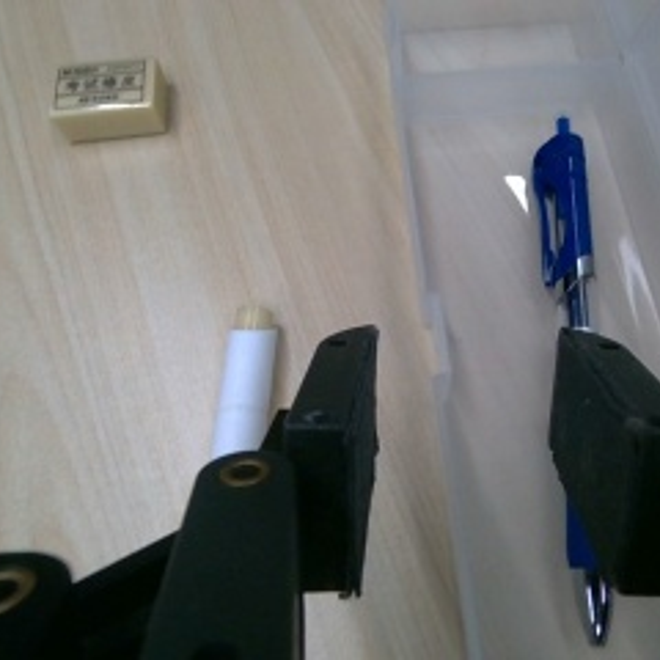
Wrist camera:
Not the length, the width: how wide is the eraser at x=108, y=103 (centimeters)? Just the number.
Answer: 2.3
quick check: the blue ballpoint pen at x=559, y=160 or the slim white pen at x=246, y=380 closer to cam?
Answer: slim white pen
What's the length of the vector from the eraser at x=108, y=103 to the slim white pen at x=246, y=380 (centimeters)? Just the number.
Answer: 10.3
